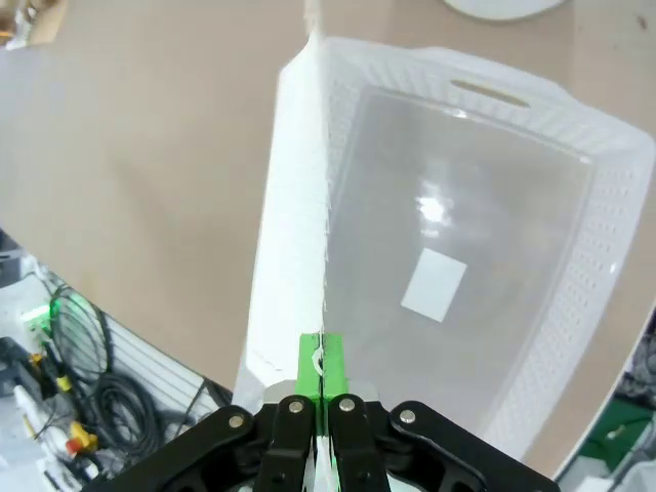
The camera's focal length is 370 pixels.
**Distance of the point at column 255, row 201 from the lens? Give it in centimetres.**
32.2 cm

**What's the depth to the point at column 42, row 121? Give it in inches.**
17.1 in

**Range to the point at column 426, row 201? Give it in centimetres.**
26.9 cm

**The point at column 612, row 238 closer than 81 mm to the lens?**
no

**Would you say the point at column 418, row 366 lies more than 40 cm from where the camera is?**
no

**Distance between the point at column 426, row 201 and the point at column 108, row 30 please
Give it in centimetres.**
45.0 cm

